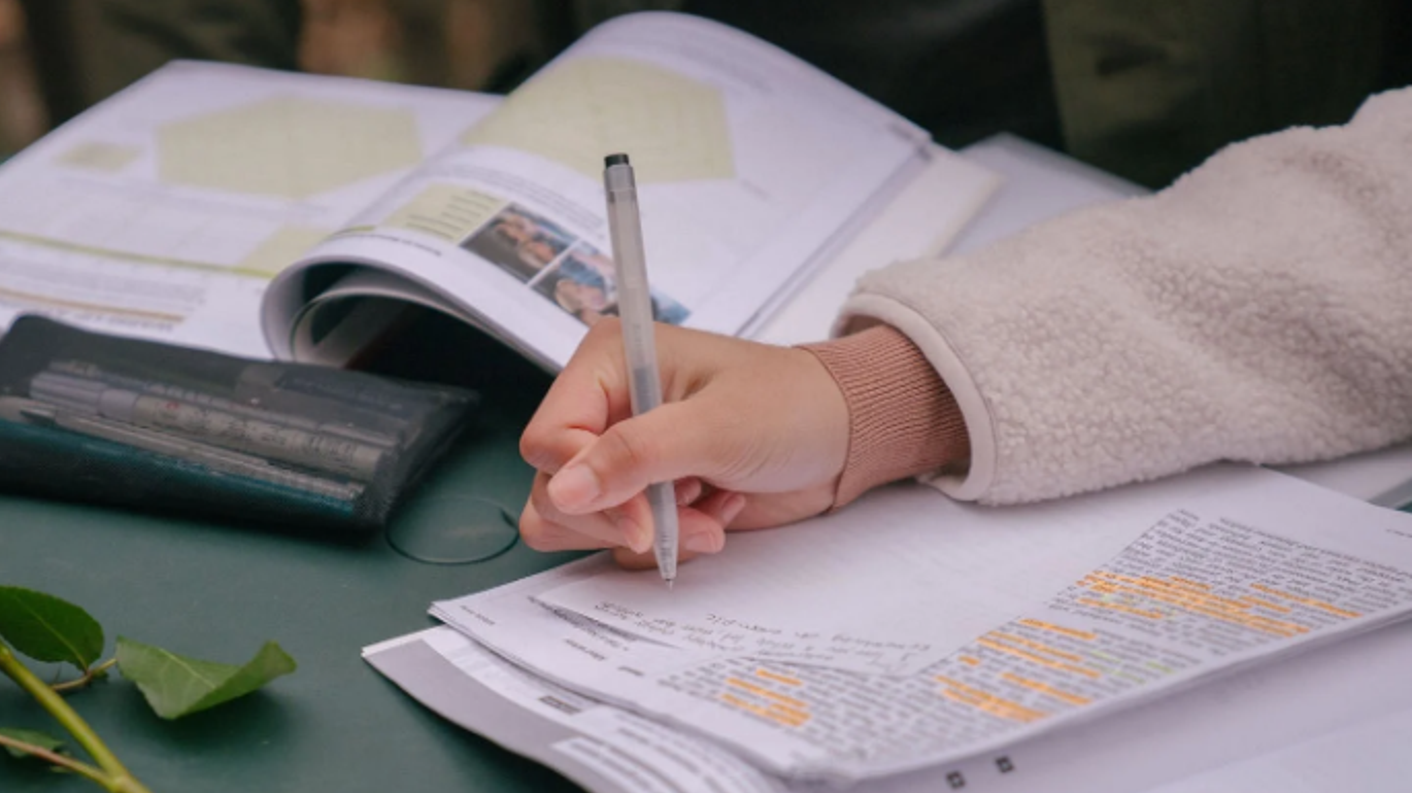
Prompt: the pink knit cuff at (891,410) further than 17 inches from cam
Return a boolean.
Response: true

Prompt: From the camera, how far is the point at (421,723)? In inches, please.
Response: 22.8

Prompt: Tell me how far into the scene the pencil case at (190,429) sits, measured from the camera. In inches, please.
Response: 26.4

